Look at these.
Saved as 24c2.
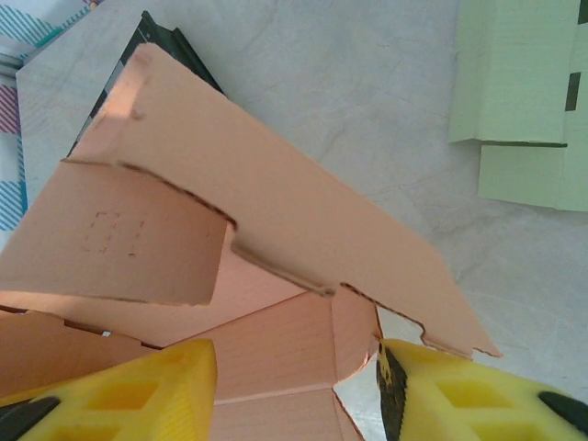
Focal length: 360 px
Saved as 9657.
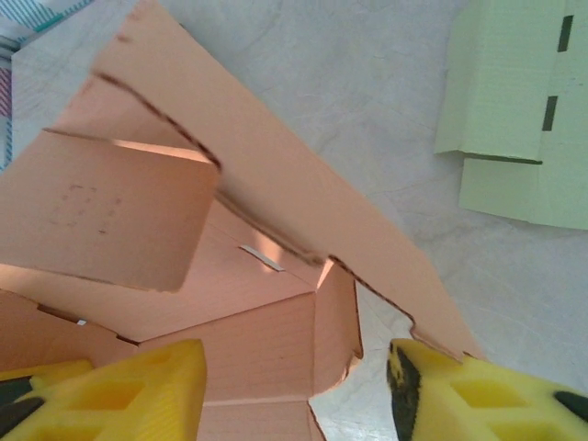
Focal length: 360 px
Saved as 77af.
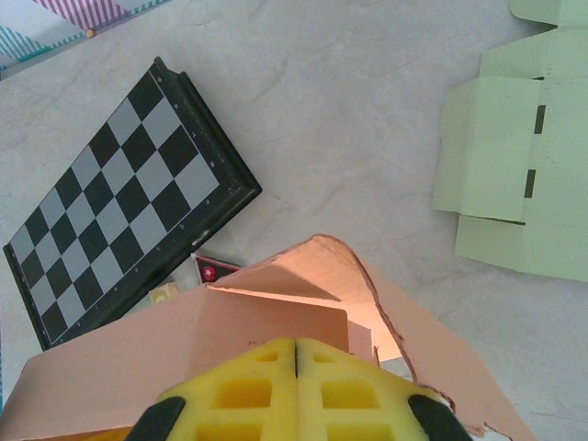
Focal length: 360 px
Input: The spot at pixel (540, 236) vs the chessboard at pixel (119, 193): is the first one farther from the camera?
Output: No
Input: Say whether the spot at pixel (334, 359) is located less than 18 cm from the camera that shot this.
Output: Yes
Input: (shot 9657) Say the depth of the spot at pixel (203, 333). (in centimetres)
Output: 17.3 cm
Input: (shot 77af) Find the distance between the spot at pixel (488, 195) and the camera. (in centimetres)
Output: 25.5 cm
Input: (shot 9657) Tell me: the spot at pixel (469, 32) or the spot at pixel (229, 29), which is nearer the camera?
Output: The spot at pixel (469, 32)
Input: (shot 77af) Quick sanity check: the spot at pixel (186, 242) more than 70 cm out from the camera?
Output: No
